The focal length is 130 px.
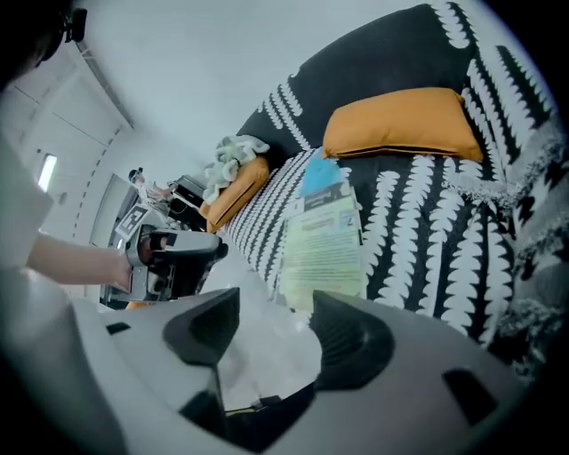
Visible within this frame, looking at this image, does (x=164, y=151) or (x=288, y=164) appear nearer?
(x=288, y=164)

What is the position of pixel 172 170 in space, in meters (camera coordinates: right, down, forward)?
(-2.149, -1.195, 2.213)

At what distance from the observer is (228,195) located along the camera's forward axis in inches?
26.15

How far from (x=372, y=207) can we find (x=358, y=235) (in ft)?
0.201

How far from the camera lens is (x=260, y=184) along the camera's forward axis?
2.037 ft

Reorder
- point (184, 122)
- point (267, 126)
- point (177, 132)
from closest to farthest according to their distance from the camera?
1. point (267, 126)
2. point (184, 122)
3. point (177, 132)

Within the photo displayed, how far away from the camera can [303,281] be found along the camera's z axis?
27.6 centimetres

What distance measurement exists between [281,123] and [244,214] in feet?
1.543

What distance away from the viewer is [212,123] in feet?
2.860

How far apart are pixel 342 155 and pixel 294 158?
13.88 inches

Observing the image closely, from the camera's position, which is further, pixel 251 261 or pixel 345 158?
pixel 251 261

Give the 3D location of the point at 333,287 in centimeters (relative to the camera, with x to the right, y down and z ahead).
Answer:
(10.4, 10.8, 22.6)

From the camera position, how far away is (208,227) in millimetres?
795

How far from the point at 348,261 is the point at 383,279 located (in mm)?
68

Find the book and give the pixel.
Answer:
(326,239)

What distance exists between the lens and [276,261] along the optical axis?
0.375 m

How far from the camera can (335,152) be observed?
1.081ft

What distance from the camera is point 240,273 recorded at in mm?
1176
